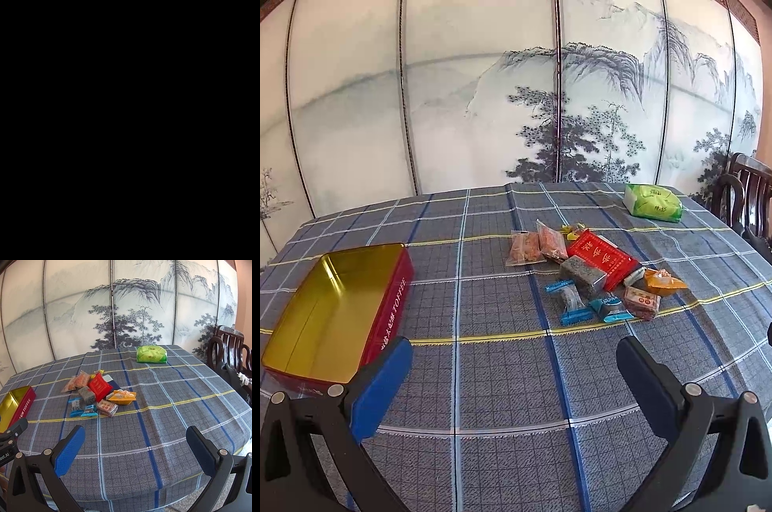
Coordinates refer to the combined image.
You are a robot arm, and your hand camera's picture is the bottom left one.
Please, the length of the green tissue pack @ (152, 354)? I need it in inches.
About 5.4 in
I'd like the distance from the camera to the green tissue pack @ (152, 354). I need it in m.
About 0.508 m
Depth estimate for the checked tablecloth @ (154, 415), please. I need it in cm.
About 29.8 cm
